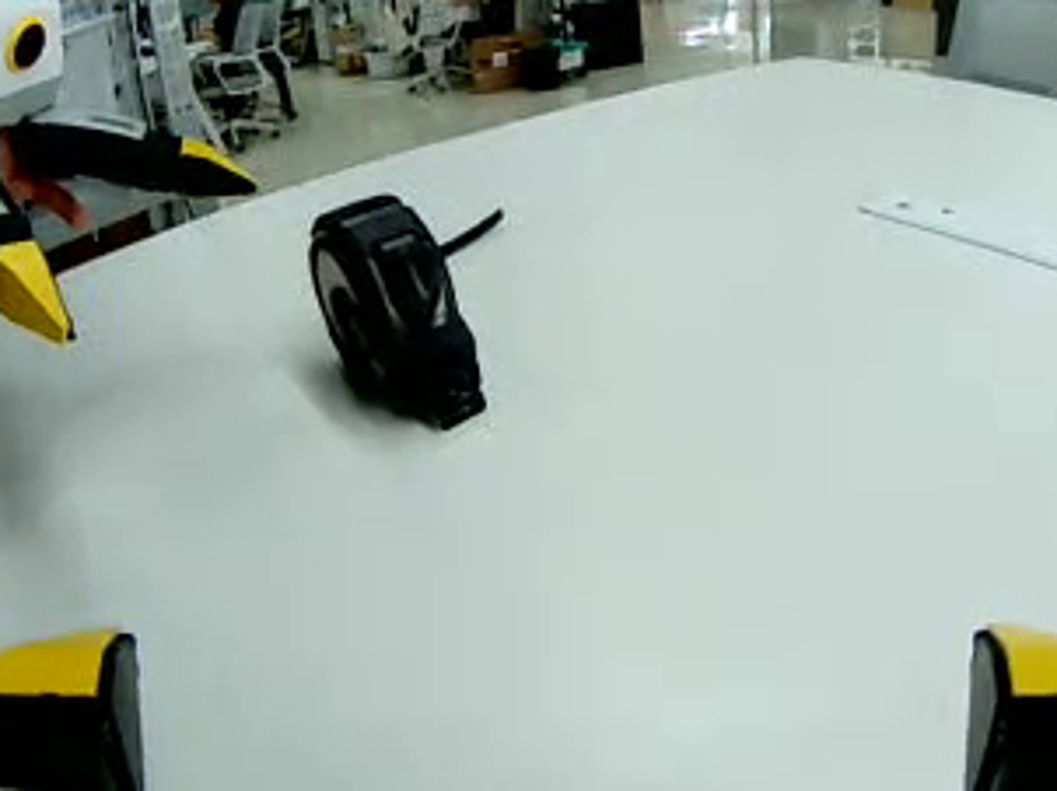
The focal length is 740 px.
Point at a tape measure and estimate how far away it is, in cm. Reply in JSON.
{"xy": [397, 302], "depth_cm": 30.4}
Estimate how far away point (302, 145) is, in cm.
398.8
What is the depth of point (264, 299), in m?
0.448
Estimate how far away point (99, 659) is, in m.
0.084
